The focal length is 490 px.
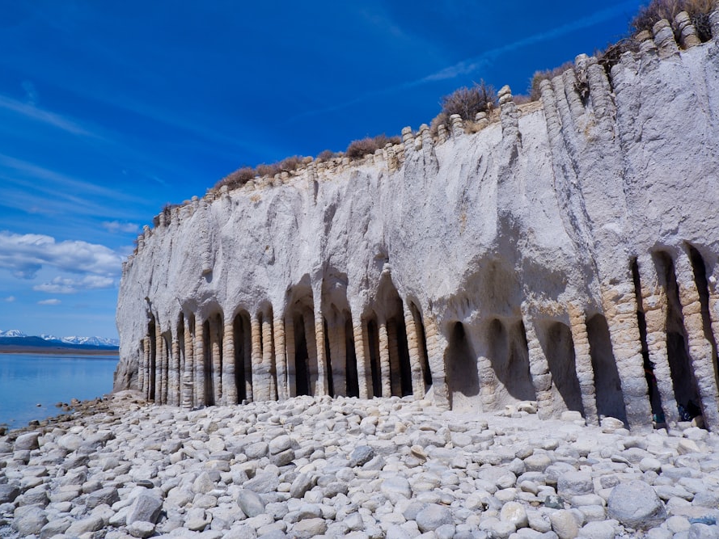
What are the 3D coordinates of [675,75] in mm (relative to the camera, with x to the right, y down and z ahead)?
(6199, -3806, 9544)

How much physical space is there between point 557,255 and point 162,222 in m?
22.2

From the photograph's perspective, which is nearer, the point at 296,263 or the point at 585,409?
the point at 585,409

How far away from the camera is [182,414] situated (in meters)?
17.3

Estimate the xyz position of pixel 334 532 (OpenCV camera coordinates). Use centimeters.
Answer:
(-31, 319, 592)

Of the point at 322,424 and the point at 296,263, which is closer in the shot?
the point at 322,424

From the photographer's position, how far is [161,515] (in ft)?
23.1

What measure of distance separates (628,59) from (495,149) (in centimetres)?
369

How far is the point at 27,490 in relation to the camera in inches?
352

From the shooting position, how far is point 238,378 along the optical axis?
70.8 feet

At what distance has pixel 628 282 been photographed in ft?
31.4

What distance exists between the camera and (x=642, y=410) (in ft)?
30.1

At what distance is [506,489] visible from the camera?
6.62 metres

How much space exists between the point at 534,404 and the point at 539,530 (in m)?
7.14

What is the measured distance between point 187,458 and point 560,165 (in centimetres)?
1030

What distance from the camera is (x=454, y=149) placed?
14.9 meters

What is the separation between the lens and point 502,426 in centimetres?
1055

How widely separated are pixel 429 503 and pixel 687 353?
20.5 ft

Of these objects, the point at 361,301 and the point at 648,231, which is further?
the point at 361,301

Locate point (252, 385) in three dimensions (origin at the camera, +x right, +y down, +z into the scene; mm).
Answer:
(-4226, 4574, 19336)

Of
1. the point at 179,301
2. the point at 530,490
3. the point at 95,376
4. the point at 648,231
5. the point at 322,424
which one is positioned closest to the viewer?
the point at 530,490

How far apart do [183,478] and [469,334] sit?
8382 mm

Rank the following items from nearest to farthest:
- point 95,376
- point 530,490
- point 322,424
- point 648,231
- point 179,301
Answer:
point 530,490, point 648,231, point 322,424, point 179,301, point 95,376
